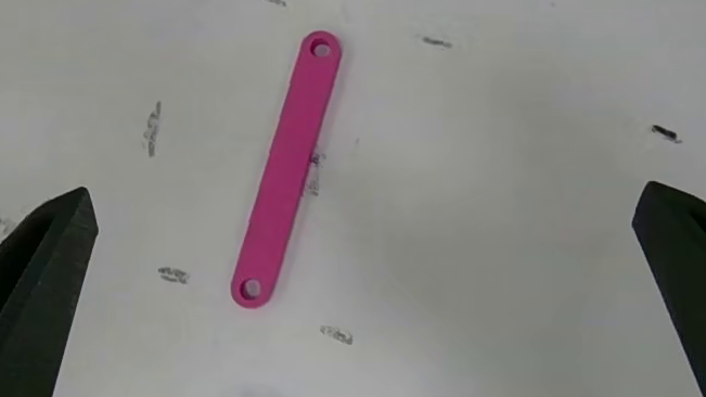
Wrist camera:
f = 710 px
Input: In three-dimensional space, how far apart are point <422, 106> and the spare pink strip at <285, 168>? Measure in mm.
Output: 67
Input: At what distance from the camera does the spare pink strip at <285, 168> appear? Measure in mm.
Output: 311
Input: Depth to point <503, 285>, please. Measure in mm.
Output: 304
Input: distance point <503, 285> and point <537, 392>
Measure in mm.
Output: 46
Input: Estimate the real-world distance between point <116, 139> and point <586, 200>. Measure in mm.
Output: 212
